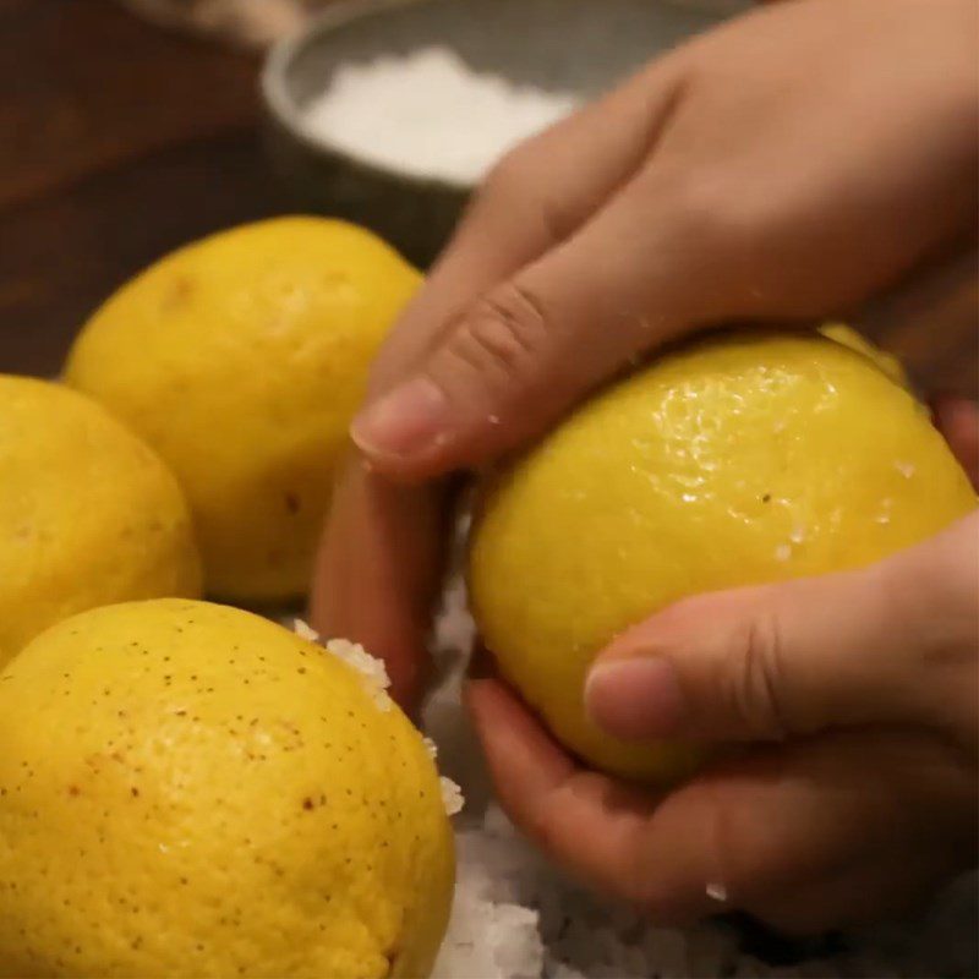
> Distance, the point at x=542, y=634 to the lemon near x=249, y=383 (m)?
0.081 m.
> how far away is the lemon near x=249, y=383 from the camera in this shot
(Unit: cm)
35.8 cm.
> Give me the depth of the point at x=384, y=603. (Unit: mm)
341 mm.
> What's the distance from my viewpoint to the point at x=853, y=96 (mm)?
318 mm.
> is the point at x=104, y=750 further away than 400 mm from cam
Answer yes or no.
No.
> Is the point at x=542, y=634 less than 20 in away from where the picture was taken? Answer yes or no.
Yes.
